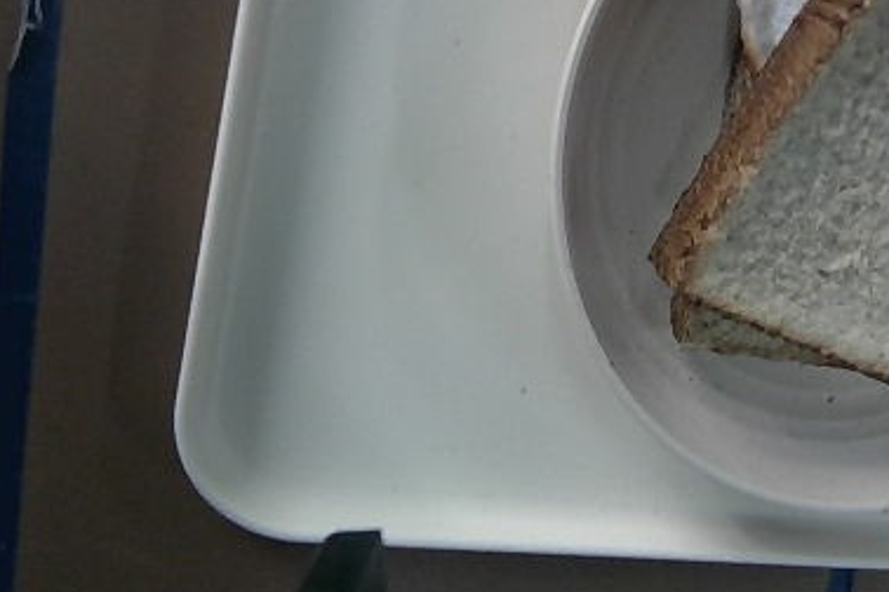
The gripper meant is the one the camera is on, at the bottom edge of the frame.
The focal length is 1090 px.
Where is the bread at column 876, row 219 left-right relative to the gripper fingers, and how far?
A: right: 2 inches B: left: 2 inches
A
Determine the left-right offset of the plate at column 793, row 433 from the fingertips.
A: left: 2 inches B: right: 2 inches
B
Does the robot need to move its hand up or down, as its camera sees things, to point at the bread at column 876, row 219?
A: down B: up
B
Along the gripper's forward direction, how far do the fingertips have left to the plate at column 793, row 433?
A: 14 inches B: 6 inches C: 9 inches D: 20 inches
B
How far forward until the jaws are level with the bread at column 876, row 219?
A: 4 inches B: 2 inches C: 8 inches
A
